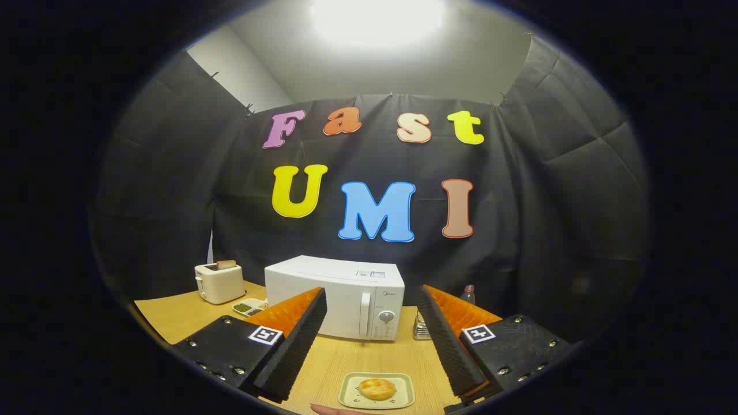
The bottle located at [468, 293] sits 45.7 centimeters from the camera.
From the viewpoint of this photo, the small divided dish located at [249, 307] is 51.1 centimeters away.
The straight-line distance between the bottle located at [468, 293] and the white microwave located at [337, 293] is 37.0 centimeters.
In this image, the depth of the vertical handle located at [364, 314] is roughly 41.3 centimeters.
